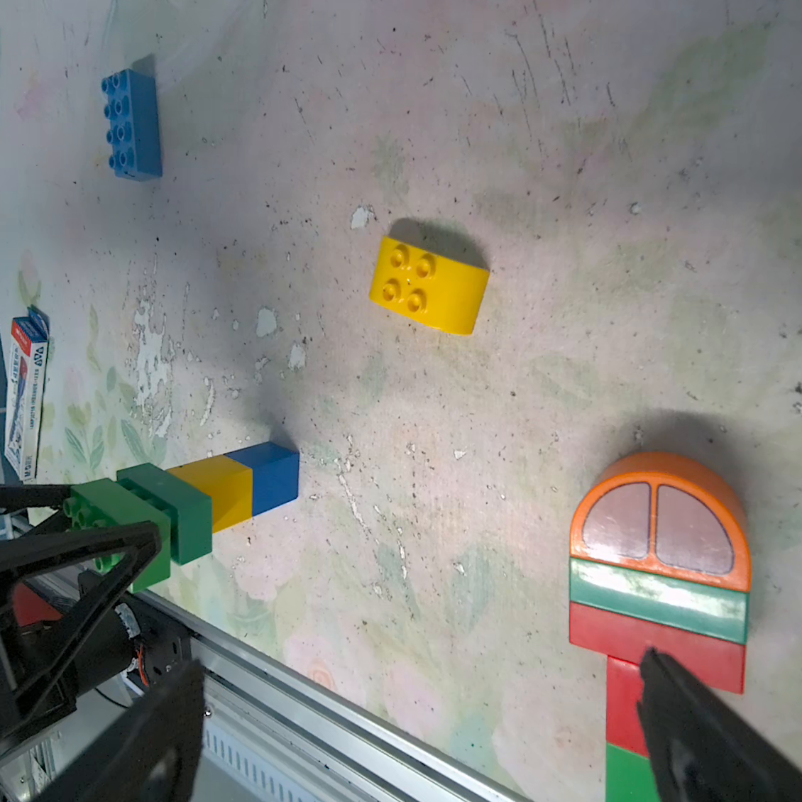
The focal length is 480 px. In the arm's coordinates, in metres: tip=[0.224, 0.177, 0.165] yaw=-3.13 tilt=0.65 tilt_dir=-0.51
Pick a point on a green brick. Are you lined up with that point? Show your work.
Green brick: at (709, 610)
Spot straight below the gripper: (577, 498)
Gap right in the image: about 0.048 m
Gap up in the image: about -0.030 m
Image right, in the arm's axes = (cos(yaw), sin(yaw)) = (cos(-3.13), sin(-3.13)) = (-1.000, -0.012)
Image up, in the arm's axes = (-sin(yaw), cos(yaw)) = (0.012, -1.000)
Move = gap right * image right + gap up * image up = 0.048 * (-1.000, -0.012) + (-0.030) * (0.012, -1.000) = (-0.048, 0.029) m
Target = tip + move = (0.224, 0.177) + (-0.048, 0.029) = (0.176, 0.206) m
Length of the move = sqrt((-0.048)^2 + 0.029^2) = 0.056 m
Lined up (within 0.02 m)? 0.056 >= 0.02, so no
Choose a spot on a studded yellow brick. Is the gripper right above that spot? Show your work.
Studded yellow brick: at (425, 287)
Spot straight below the gripper: (577, 498)
Gap right in the image: about -0.080 m
Gap up in the image: about 0.081 m
Image right, in the arm's axes = (cos(yaw), sin(yaw)) = (cos(-3.13), sin(-3.13)) = (-1.000, -0.012)
Image up, in the arm's axes = (-sin(yaw), cos(yaw)) = (0.012, -1.000)
Move = gap right * image right + gap up * image up = -0.080 * (-1.000, -0.012) + 0.081 * (0.012, -1.000) = (0.081, -0.080) m
Target = tip + move = (0.224, 0.177) + (0.081, -0.080) = (0.305, 0.097) m
Length of the move = sqrt(0.081^2 + (-0.080)^2) = 0.114 m
Lined up (within 0.02 m)? 0.114 >= 0.02, so no
